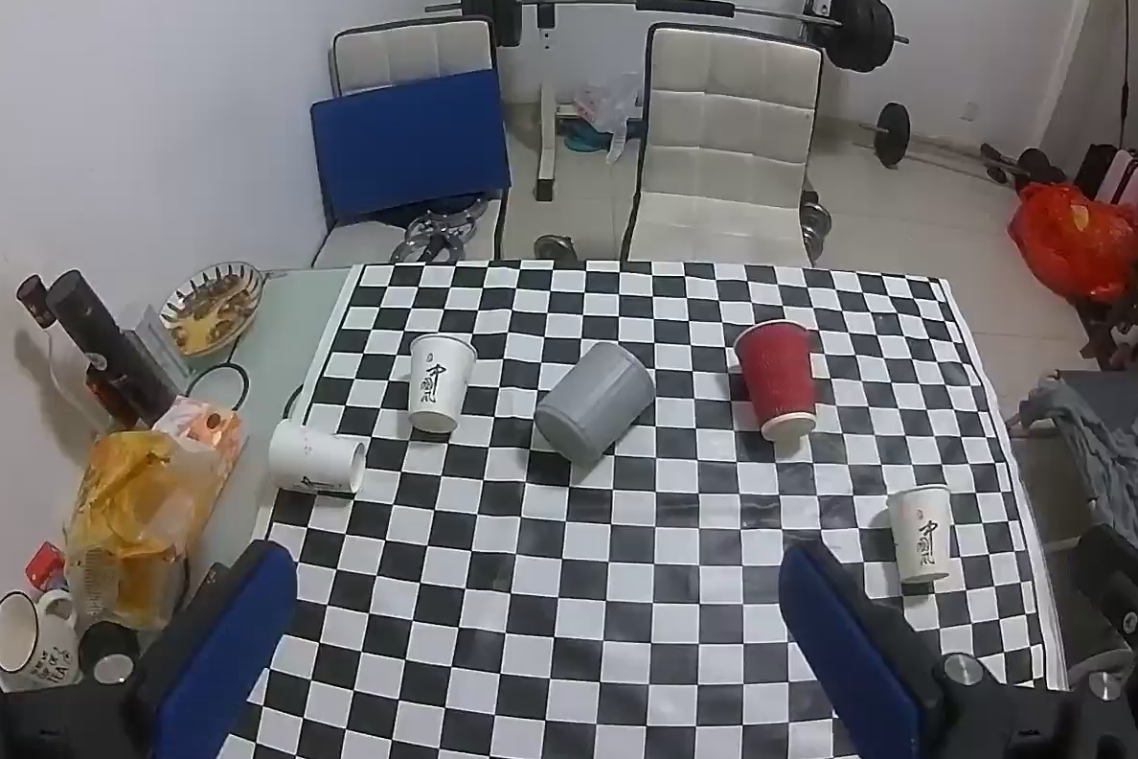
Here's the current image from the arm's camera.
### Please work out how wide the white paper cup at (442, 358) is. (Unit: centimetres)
6.2 centimetres.

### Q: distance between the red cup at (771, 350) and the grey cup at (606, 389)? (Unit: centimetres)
18.7 centimetres.

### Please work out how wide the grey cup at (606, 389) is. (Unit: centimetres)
8.0 centimetres.

